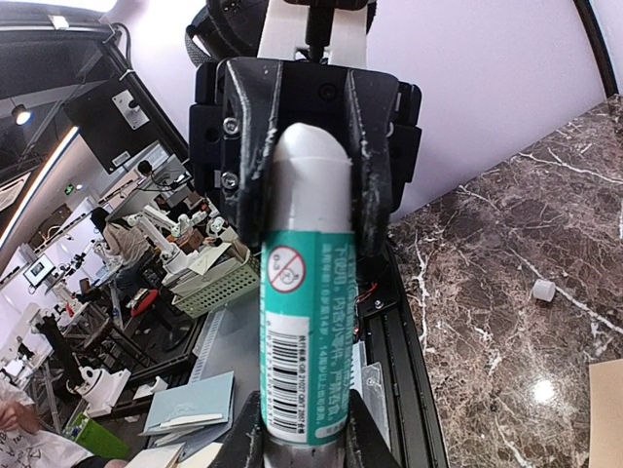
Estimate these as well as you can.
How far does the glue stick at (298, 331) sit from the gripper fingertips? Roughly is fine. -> 0.04 m in a straight line.
